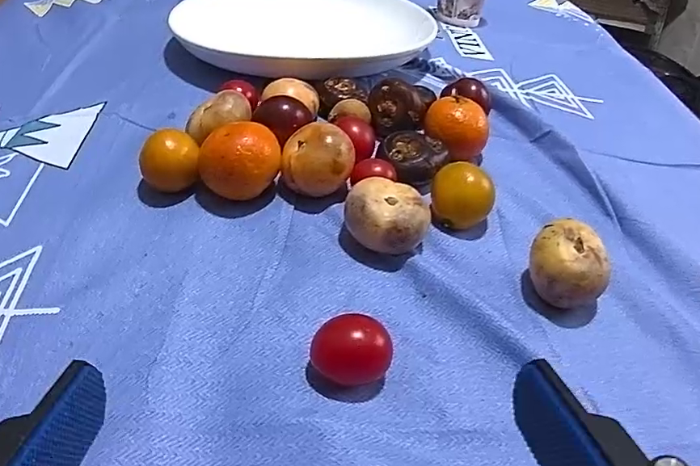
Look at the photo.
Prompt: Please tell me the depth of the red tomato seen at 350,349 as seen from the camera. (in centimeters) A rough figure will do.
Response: It's about 19 centimeters away.

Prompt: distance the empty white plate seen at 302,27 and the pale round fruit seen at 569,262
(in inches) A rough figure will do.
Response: About 15 inches.

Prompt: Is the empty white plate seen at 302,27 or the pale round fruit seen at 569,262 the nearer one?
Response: the pale round fruit

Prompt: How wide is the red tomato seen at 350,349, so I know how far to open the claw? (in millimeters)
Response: 34 millimeters wide.

